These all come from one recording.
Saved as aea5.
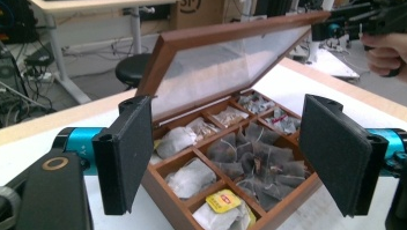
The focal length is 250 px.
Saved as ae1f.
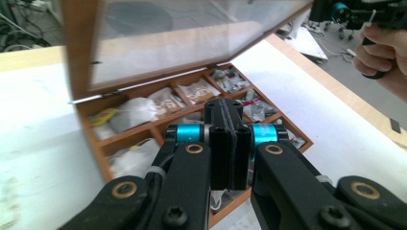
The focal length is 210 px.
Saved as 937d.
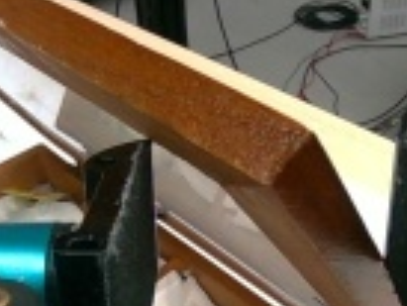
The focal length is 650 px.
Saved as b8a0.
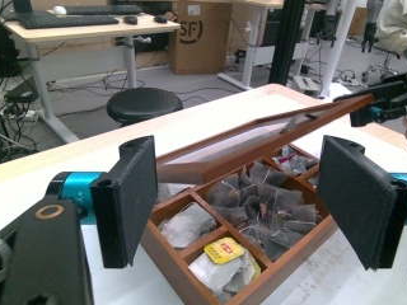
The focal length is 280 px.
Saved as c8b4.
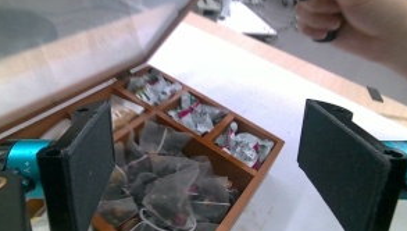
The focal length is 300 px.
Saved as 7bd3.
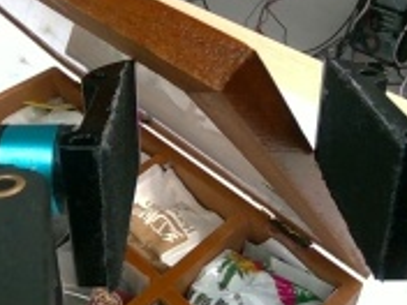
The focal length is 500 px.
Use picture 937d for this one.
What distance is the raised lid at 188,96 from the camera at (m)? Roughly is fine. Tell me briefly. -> Somewhere near 0.10 m.
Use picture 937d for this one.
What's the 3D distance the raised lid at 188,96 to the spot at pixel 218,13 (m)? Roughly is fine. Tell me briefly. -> ~2.17 m
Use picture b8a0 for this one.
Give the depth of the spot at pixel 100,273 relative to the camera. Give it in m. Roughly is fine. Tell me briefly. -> It's about 0.29 m away.
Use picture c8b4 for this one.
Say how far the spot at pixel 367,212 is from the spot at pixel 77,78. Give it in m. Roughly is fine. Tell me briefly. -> I'd say 0.25 m.
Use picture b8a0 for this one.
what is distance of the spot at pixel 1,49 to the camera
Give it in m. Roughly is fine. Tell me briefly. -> Around 2.23 m.
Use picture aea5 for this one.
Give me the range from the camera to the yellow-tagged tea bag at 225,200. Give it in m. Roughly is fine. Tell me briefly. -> It's about 0.27 m away.
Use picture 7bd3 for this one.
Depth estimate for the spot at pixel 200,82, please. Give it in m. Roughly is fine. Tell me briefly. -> Roughly 0.09 m from the viewpoint.
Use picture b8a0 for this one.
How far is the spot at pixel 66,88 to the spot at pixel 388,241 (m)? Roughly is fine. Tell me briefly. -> Best guess: 2.55 m.
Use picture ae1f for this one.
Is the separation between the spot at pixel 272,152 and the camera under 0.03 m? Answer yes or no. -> no
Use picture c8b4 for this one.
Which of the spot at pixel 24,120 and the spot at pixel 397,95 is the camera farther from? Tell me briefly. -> I think the spot at pixel 397,95.
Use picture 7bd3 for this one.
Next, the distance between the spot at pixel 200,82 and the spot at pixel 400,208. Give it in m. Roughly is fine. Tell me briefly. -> Looks like 0.04 m.
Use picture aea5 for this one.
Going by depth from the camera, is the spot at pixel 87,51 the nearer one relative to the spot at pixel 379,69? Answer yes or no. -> no
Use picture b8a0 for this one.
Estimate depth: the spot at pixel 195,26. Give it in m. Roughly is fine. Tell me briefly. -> I'd estimate 2.49 m.
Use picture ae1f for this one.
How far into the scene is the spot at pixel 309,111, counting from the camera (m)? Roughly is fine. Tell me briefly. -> The spot at pixel 309,111 sits about 0.44 m away.
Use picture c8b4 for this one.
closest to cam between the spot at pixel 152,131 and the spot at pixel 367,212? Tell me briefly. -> The spot at pixel 367,212 is nearer.
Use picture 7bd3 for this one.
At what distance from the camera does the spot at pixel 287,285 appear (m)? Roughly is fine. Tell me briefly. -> Maybe 0.24 m.
